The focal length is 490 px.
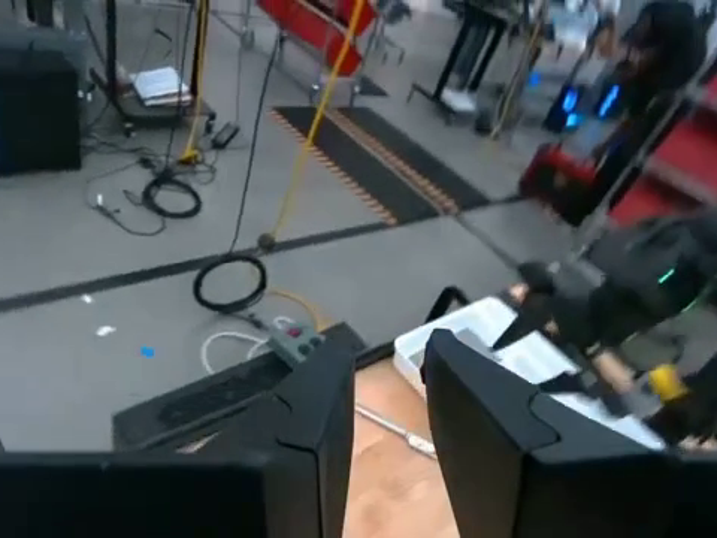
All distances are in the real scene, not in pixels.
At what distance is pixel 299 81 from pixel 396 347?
13.116ft

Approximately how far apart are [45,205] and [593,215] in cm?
287.2

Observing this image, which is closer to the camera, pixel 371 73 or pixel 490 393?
pixel 490 393

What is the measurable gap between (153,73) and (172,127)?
1.122ft

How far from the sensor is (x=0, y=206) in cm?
204.3

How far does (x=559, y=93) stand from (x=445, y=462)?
503.7 centimetres

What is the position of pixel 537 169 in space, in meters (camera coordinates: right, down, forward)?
(1.374, -0.766, 3.778)

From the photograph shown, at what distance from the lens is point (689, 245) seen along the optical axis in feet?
1.393

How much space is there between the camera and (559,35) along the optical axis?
428.6 centimetres

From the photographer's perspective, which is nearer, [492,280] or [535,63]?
[492,280]

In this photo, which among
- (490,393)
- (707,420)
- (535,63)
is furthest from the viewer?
(535,63)

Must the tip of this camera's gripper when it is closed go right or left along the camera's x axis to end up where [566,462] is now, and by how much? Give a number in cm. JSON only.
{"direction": "right", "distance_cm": 1.7}

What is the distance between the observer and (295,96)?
158.13 inches

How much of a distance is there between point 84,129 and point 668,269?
282.2 cm

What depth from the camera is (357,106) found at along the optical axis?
13.961ft

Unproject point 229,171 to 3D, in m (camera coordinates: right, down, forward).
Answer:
(-0.764, -0.578, 2.834)

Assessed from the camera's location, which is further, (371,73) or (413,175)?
(371,73)

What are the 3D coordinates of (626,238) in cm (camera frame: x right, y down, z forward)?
(23.9, -2.7, 43.8)

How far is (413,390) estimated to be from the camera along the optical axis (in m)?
0.786

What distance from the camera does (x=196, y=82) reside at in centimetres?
298.9

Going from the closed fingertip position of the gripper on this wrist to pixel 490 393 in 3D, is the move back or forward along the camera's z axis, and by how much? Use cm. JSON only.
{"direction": "back", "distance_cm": 3.4}

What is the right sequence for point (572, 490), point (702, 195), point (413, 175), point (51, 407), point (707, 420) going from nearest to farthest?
point (572, 490) → point (707, 420) → point (51, 407) → point (702, 195) → point (413, 175)

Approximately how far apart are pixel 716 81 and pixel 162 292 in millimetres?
2459

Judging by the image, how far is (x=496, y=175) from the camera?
3985 millimetres

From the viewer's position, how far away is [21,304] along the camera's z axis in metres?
1.700

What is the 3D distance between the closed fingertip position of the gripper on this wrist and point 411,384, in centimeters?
70.9

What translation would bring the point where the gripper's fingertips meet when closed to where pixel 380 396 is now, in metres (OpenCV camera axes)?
(0.027, 0.180, 0.647)
